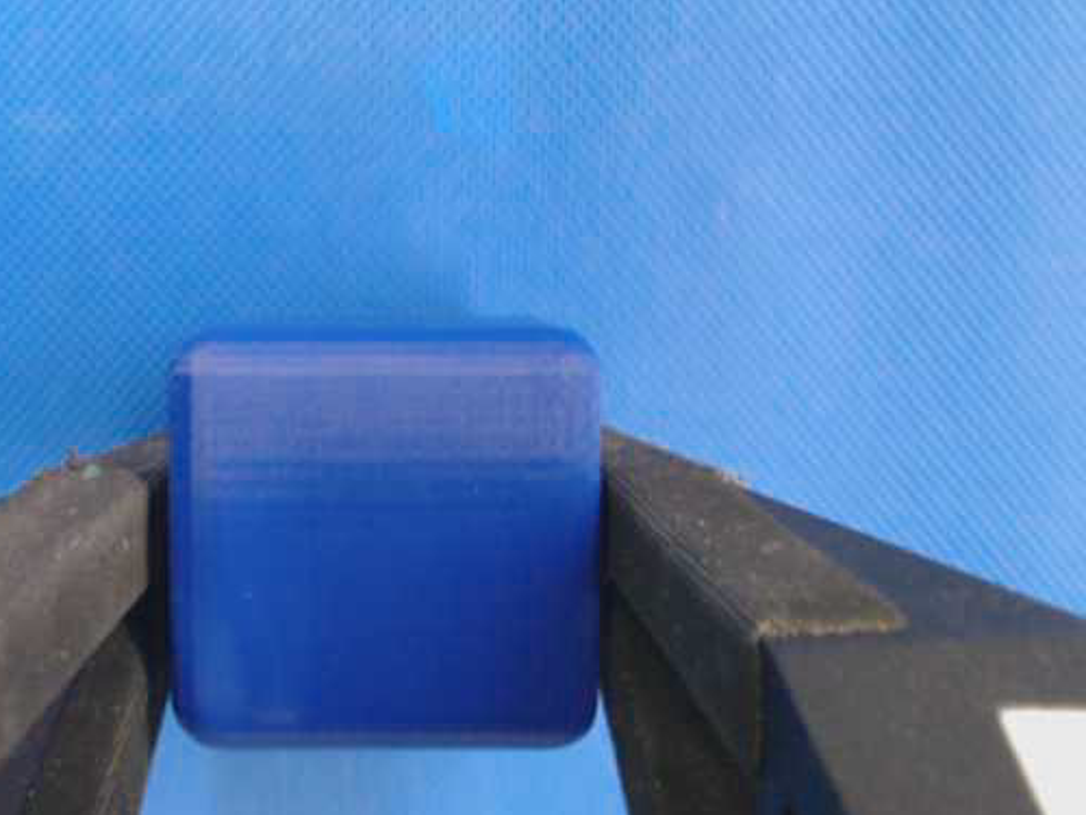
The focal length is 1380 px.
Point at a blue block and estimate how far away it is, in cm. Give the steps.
Location: (385, 533)
Edges: (170, 535), (598, 535)
Span in pixels = 598 - 170 = 428 px
Actual span: about 4.1 cm
Distance from the camera = focal length * actual span / span in pixels = 1380 * 4.1 / 428 = 13.2 cm
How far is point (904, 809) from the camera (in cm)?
8.2
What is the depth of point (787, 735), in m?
0.09
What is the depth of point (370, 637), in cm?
13.2
